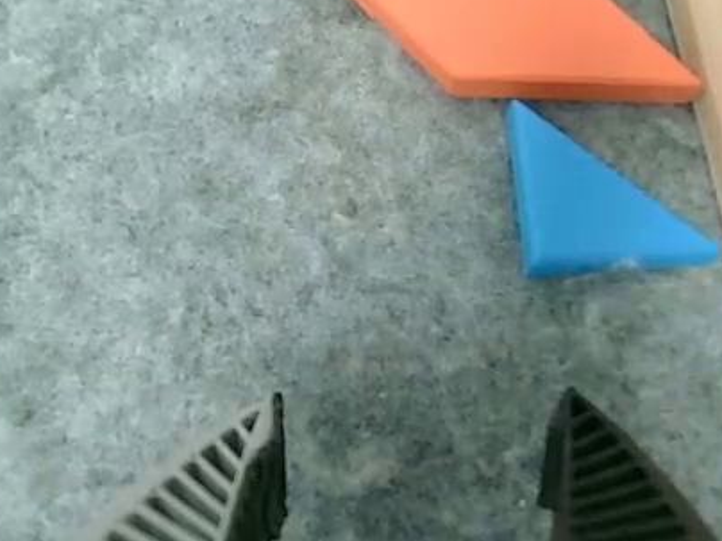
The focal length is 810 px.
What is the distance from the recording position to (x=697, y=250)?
0.143 meters

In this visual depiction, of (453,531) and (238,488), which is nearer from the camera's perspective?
(238,488)

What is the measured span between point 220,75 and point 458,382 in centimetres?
7.9

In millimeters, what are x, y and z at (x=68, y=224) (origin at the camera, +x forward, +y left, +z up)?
(160, 57, 9)

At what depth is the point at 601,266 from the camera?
0.146 metres

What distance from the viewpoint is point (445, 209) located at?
0.158 m

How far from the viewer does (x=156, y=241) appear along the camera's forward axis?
0.519ft

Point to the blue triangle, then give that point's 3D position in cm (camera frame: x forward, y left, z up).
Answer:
(579, 206), at (14.7, -4.0, 1.2)

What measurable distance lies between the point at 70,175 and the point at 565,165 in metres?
0.096

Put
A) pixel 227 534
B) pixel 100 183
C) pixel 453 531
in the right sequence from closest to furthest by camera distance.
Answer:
pixel 227 534
pixel 453 531
pixel 100 183

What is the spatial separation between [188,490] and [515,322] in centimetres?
7.2

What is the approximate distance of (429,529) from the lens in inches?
5.55

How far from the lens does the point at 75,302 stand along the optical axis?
156 millimetres

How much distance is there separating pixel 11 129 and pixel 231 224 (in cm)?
5.0

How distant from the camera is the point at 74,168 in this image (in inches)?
6.43

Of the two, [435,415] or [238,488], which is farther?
[435,415]

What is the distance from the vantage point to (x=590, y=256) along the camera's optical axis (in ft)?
0.475

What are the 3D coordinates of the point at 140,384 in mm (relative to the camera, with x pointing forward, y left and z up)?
(150, 41, -21)
